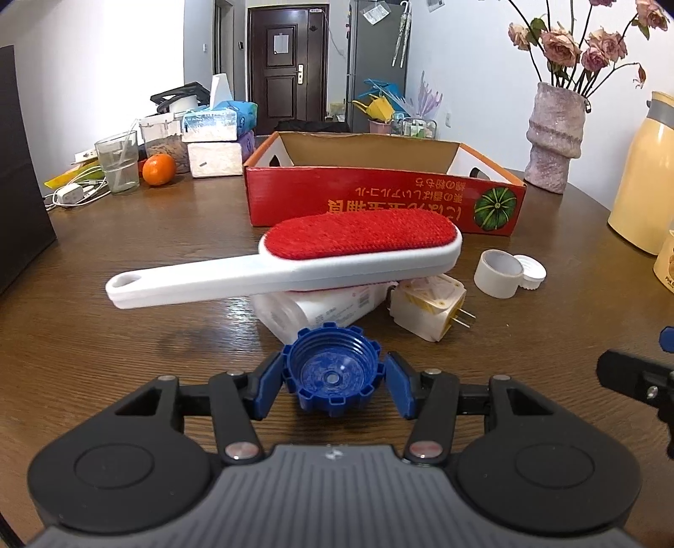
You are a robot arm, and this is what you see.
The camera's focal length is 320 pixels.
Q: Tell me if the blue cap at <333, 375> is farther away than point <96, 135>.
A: No
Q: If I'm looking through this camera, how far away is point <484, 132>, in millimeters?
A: 1311 mm
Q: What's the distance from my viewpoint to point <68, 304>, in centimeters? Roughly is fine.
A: 23 cm
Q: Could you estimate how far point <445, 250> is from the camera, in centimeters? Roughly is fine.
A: 18 cm
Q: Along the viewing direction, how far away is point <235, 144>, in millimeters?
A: 473 mm
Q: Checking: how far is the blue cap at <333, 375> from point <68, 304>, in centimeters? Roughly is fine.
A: 27 cm
